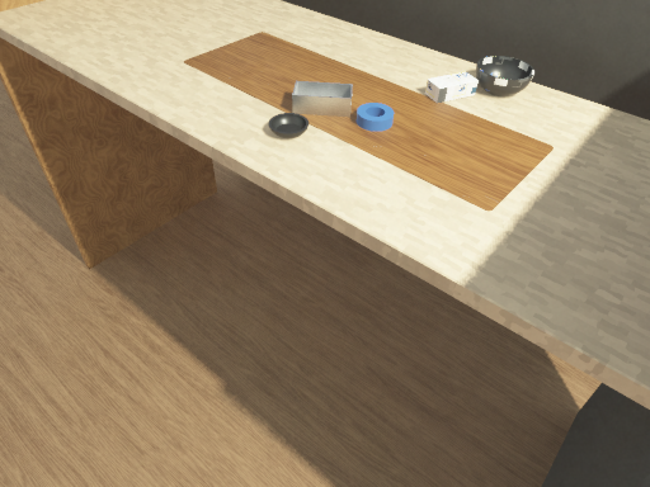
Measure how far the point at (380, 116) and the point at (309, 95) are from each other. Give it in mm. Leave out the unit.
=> 125
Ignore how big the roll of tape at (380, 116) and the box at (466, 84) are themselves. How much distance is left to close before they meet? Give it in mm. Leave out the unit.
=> 105
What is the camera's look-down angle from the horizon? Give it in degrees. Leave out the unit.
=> 44
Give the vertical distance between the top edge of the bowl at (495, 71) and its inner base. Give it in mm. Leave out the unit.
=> 41
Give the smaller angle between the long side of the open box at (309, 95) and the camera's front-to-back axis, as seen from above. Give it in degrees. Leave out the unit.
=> 87
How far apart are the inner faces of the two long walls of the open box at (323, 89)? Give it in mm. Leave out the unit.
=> 47
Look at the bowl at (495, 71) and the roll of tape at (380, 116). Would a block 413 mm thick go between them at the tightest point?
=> No.
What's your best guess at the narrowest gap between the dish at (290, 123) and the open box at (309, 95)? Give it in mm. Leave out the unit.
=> 26
